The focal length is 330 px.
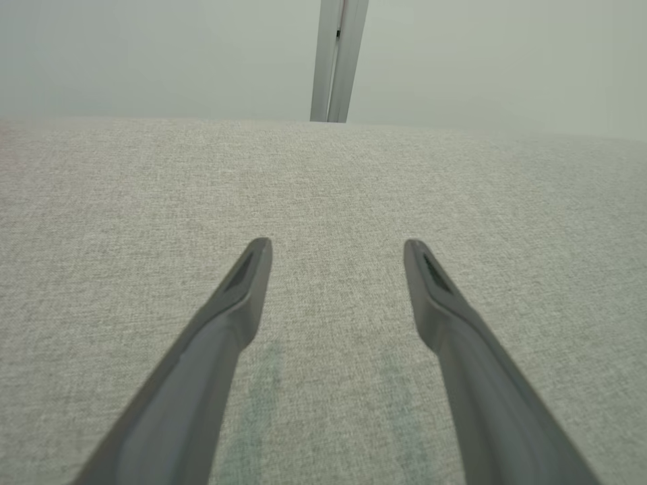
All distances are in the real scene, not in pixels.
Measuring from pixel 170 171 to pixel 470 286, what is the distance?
0.200 metres

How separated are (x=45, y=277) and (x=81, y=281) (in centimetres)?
1.7

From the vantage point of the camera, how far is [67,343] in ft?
0.417

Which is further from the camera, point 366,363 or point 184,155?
point 184,155

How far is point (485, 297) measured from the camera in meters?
0.170

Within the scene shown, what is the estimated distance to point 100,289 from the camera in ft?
0.479

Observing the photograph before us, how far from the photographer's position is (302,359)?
135 millimetres

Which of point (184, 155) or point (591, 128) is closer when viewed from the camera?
point (184, 155)

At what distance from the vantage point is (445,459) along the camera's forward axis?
0.383ft

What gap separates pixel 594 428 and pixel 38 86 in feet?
2.462

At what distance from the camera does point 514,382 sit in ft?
0.201

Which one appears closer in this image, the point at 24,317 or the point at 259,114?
the point at 24,317

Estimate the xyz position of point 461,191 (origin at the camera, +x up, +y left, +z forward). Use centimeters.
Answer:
(3.9, -10.5, 24.6)

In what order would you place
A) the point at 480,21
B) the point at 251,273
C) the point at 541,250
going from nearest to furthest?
the point at 251,273 < the point at 541,250 < the point at 480,21

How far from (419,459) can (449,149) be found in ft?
0.891

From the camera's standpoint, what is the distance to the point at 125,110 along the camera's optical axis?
55.1cm

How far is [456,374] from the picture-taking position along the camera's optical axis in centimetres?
6.9

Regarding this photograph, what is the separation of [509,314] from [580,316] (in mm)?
42

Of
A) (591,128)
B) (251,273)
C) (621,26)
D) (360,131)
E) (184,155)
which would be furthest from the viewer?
(591,128)

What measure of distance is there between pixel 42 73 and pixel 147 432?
26.24 inches

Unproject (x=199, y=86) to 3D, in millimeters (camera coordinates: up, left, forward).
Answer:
(268, 212, 551)

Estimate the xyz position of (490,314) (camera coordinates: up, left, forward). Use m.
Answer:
(-0.036, -0.083, 0.162)

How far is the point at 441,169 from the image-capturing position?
27.0 cm
